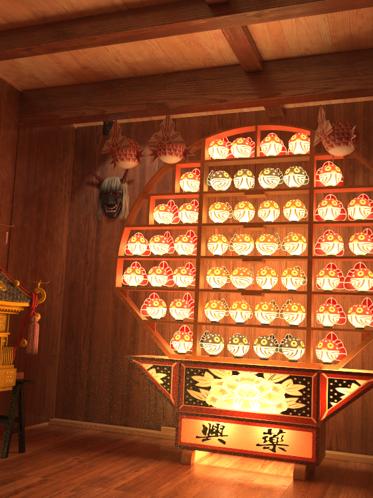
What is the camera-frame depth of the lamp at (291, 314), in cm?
369.8
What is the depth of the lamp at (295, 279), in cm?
373.4
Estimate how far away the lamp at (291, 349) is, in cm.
367.3
